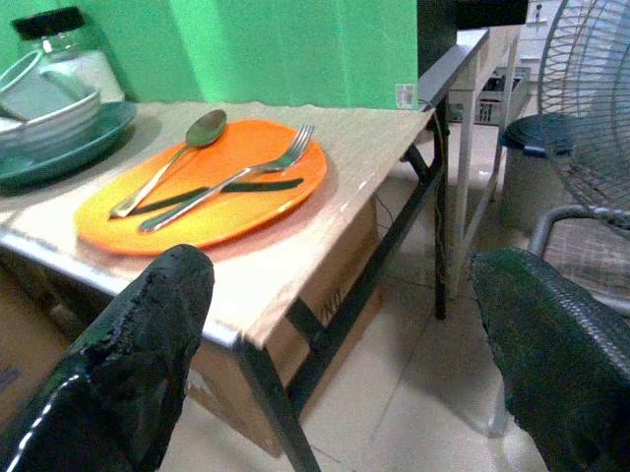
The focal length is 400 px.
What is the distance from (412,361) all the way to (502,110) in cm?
86.9

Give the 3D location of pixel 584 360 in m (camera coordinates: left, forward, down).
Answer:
(-0.042, 0.062, 0.020)

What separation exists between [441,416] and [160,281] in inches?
34.79

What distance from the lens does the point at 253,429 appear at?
0.794 meters

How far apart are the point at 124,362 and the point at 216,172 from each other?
0.361 meters

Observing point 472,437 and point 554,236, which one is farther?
point 472,437

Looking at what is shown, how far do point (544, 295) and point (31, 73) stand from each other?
0.573 metres

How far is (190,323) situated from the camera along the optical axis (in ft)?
0.281

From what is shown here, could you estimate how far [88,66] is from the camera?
0.617m

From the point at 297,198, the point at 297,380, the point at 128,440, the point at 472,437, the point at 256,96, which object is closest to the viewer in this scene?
the point at 128,440

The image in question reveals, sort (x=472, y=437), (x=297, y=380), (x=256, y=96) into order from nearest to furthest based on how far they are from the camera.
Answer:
(x=297, y=380) < (x=256, y=96) < (x=472, y=437)

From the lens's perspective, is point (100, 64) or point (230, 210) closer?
point (230, 210)

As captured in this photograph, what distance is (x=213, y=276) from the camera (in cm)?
10.3

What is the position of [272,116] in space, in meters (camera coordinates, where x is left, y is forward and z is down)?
(0.056, 0.518, -0.153)

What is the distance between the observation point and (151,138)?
0.533m

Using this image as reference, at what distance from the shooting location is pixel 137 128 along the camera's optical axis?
0.578m

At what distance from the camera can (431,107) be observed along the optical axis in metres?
0.458

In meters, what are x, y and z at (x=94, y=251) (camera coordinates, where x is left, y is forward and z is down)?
(0.188, 0.336, 0.015)

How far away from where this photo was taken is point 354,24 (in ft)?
1.415

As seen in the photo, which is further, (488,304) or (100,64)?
(100,64)

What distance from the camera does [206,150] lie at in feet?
1.473

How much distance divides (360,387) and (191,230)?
0.703m

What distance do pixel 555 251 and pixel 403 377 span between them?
0.452 meters
